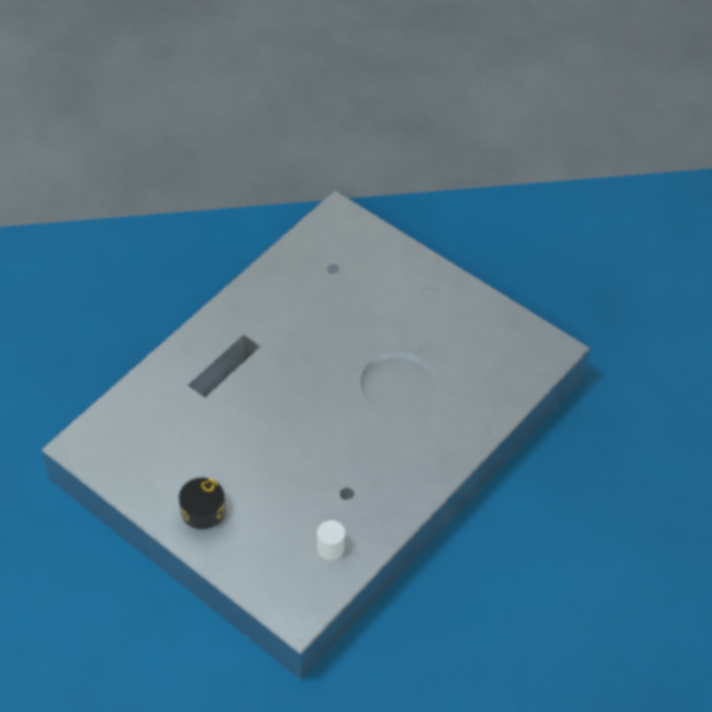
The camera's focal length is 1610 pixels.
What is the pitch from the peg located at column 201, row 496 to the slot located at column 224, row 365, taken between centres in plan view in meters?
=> about 0.055 m
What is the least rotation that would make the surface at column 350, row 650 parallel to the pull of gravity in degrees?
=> about 90 deg
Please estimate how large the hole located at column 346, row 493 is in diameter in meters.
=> about 0.005 m
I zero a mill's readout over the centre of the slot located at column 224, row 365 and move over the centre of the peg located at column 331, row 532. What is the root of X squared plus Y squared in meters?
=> about 0.076 m
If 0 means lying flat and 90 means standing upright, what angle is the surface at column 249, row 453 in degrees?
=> about 0 deg
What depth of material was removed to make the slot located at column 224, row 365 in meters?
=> about 0.014 m
